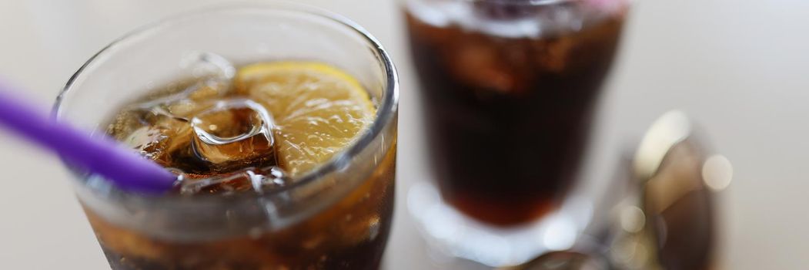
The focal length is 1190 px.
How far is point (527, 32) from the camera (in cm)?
33.0
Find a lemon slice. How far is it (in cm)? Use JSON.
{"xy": [308, 109], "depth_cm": 28.9}
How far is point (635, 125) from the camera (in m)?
0.42
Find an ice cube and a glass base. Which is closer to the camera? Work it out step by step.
Ice cube: at (236, 181), depth ≈ 26.3 cm
Glass base: at (491, 237), depth ≈ 41.1 cm
Compare the depths: 26.3 < 41.1
Closer: ice cube
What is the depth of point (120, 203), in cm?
25.2
